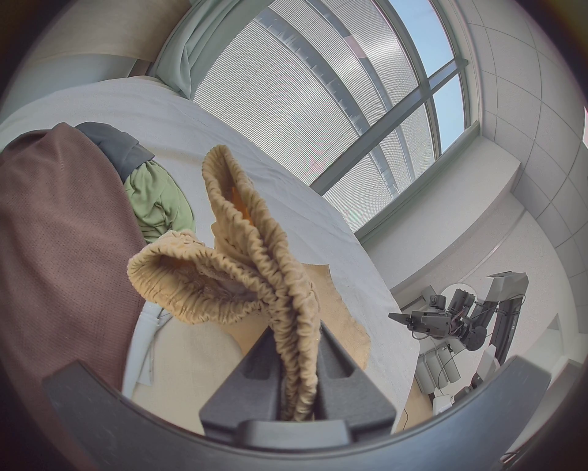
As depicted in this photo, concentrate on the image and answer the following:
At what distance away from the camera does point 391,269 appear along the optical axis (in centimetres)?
180.5

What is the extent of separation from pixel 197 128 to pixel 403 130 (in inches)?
70.72

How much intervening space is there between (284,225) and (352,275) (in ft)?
1.17

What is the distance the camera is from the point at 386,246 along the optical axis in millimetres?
1911

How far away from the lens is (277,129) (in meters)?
1.02

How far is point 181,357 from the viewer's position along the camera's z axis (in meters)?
0.11

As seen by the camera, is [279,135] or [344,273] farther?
[279,135]

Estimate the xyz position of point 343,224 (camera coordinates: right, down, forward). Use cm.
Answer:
(42.8, -9.2, 133.0)

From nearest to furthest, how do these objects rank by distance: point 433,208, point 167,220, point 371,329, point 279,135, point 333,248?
point 167,220
point 371,329
point 333,248
point 279,135
point 433,208

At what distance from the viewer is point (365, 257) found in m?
1.10

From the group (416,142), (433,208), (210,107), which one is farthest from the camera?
(433,208)

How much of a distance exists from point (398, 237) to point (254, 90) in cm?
213.8

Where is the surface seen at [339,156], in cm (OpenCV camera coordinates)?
(43.2, -75.2, 138.3)

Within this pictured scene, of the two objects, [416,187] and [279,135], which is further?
[416,187]

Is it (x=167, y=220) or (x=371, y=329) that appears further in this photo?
(x=371, y=329)

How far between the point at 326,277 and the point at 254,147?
86.6cm

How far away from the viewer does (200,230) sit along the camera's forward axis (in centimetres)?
23.3

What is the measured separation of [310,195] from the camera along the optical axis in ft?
3.58

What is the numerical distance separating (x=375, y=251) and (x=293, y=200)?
1.74 metres

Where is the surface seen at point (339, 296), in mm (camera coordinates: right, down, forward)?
(120, 159, 395)

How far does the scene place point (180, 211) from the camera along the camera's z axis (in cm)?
18.6

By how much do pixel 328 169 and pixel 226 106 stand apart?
102.5 cm

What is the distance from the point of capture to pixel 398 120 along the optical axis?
1092 mm
